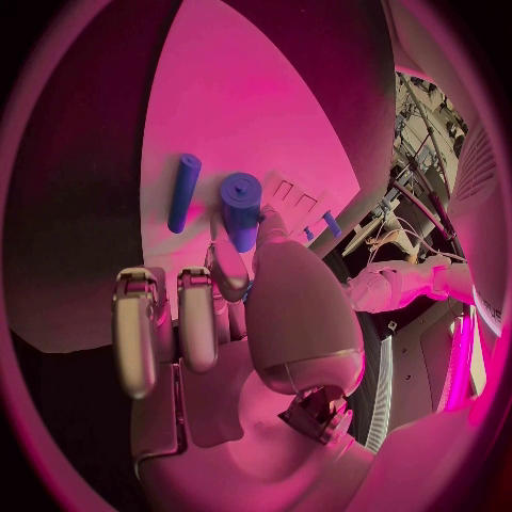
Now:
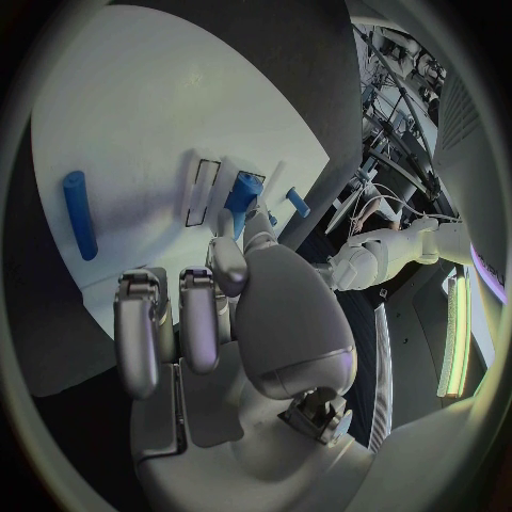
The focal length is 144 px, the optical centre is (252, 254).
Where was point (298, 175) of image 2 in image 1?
[334, 201]
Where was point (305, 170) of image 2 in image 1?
[340, 197]
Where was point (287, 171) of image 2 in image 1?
[328, 196]
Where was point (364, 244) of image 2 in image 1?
[381, 272]
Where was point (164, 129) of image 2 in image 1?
[263, 149]
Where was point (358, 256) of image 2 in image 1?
[375, 282]
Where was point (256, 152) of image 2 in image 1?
[312, 179]
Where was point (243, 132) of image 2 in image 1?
[308, 164]
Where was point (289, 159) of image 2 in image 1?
[331, 187]
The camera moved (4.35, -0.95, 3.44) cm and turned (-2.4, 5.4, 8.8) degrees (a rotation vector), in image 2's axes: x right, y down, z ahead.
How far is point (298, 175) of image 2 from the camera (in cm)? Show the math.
Same point in image 1: (334, 201)
Lens distortion: too large to triangulate
Depth by eye ≈ 22.1 cm
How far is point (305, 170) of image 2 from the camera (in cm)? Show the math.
Same point in image 1: (340, 197)
Lens distortion: too large to triangulate
Depth by eye ≈ 22.4 cm
